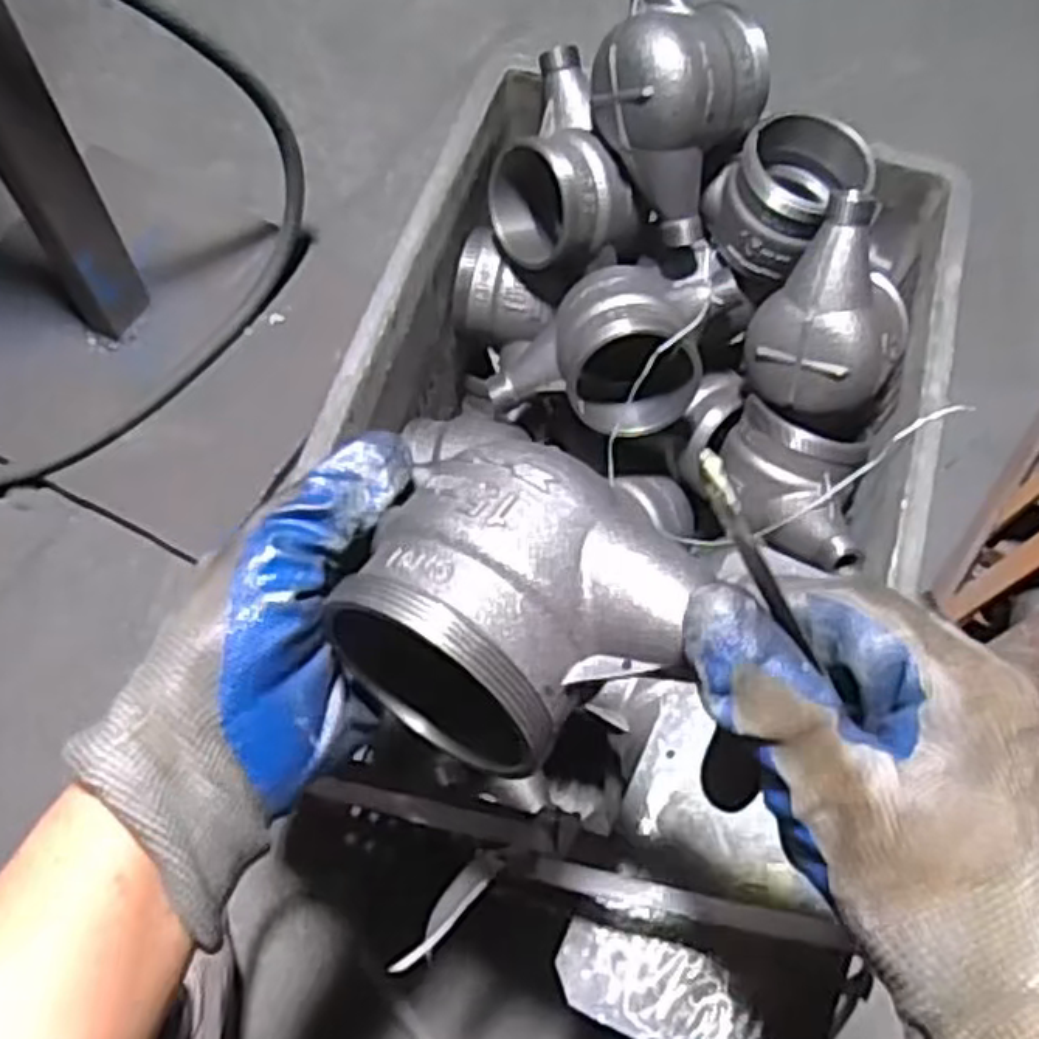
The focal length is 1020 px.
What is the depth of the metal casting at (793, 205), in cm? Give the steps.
Edges: (723, 260), (857, 131)
Real size ~ 11.3 cm
Apparent size = sqrt((857 - 723)**2 + (260 - 131)**2) = 186 px
Depth = focal length * real size / apparent size = 1020 * 11.3 / 186 = 62.0 cm
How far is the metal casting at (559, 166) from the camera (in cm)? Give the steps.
Edges: (544, 52), (623, 250)
Real size ~ 13.4 cm
Apparent size = sqrt((623 - 544)**2 + (250 - 52)**2) = 213 px
Depth = focal length * real size / apparent size = 1020 * 13.4 / 213 = 64.2 cm
